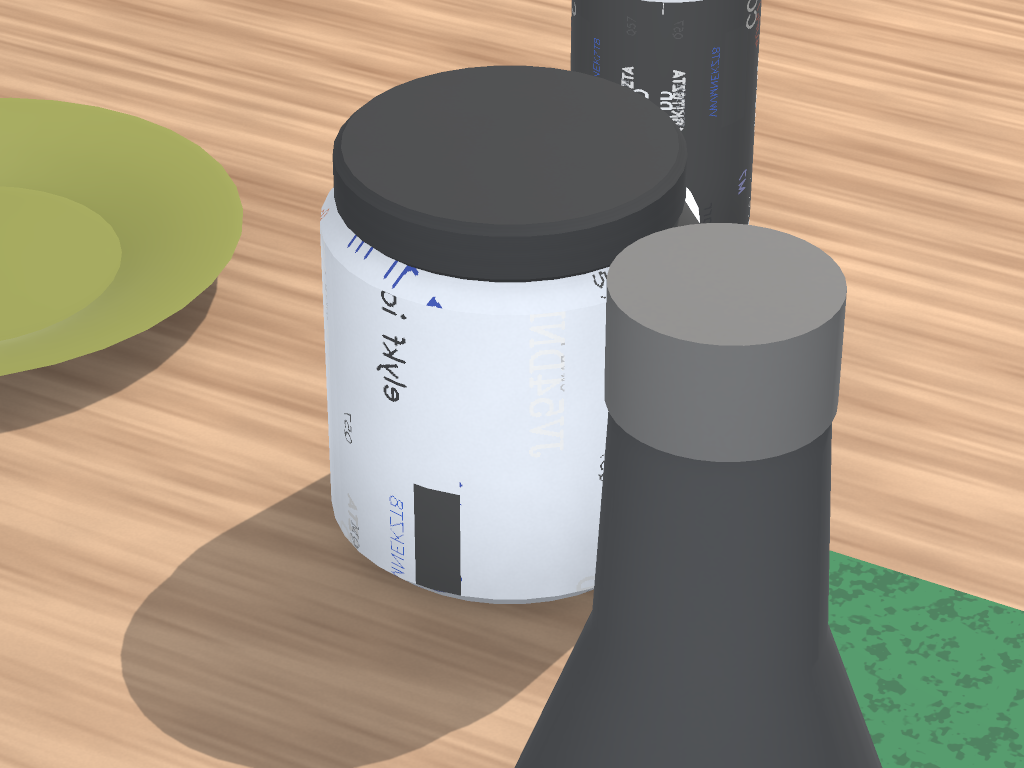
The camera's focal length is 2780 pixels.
Which is at a greater distance from the camera, the jar at pixel column 483, row 319 or point column 818, row 600? The jar at pixel column 483, row 319.
Give me the range from the camera to point column 622, row 630. In cm, please. No need to be exact. Spell it out. Thirty-seven centimetres.
Point column 667, row 550 is how far from the camera? In cm, please. No need to be exact. Spell it out. Thirty-five centimetres.
Nearer to camera: point column 913, row 168, or point column 773, row 546? Point column 773, row 546.
Camera-to-point column 275, row 100 range? In cm, please. No need to be exact. Spell it out. Eighty-nine centimetres.
Is it more than 18 centimetres from the camera to point column 825, row 514? Yes.
Any idea how far point column 913, row 168 is from the jar at pixel column 483, row 319? In cm, please. No need to be exact. Spell it out. Twenty-seven centimetres.
